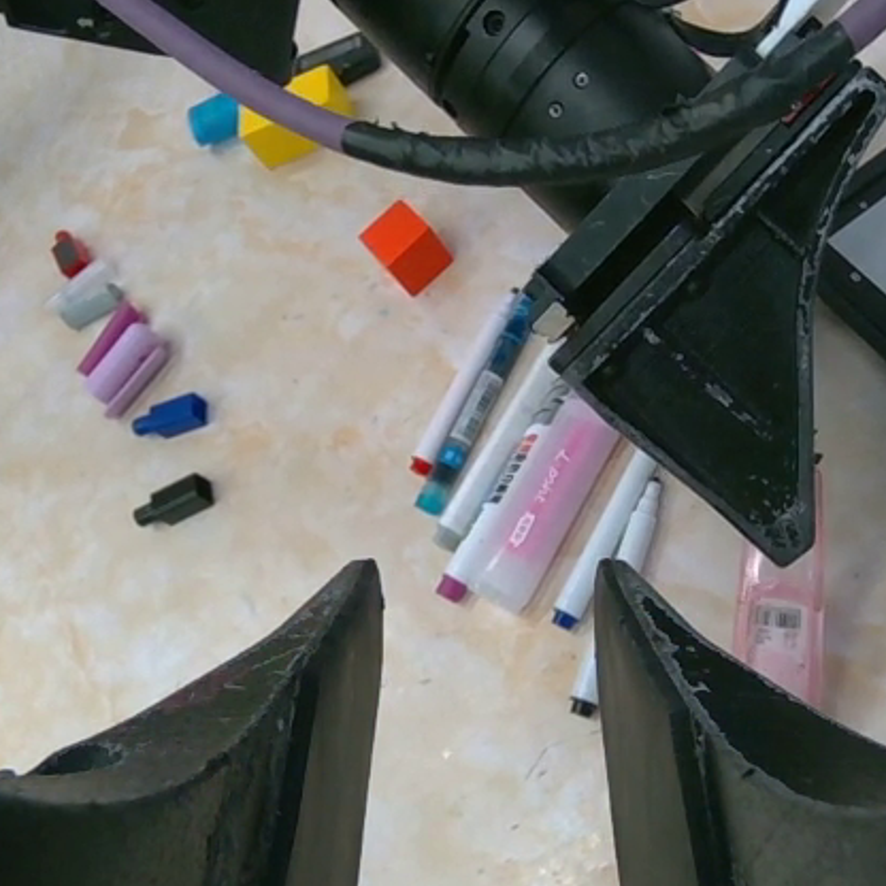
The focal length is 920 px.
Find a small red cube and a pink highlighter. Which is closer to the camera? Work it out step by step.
Small red cube: pixel (405, 245), depth ≈ 37.9 cm
Pink highlighter: pixel (784, 622), depth ≈ 29.1 cm
Comparison: 29.1 < 37.9
Answer: pink highlighter
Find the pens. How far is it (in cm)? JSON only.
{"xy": [507, 482], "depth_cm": 33.8}
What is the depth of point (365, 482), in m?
0.372
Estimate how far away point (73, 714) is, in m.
0.376
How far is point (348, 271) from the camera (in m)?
0.419
